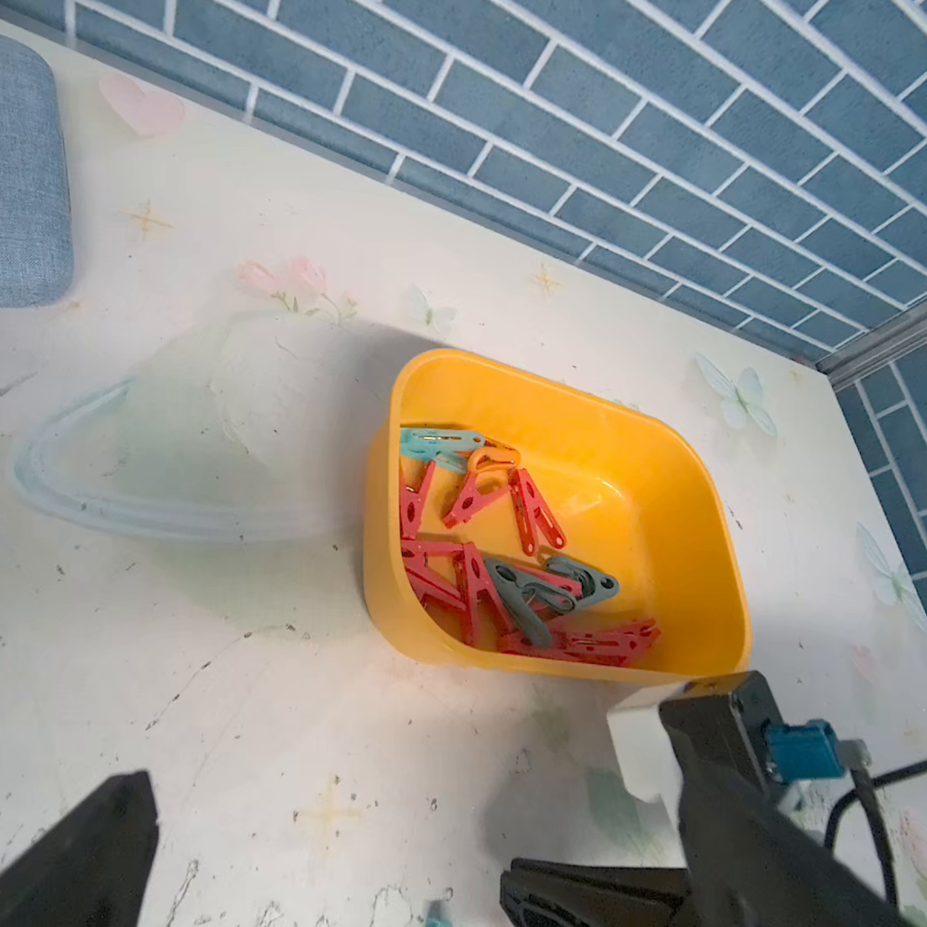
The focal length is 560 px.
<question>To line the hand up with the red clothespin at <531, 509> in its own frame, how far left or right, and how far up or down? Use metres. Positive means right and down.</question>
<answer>+0.077, +0.111</answer>
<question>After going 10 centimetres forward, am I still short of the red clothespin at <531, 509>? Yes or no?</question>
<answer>yes</answer>
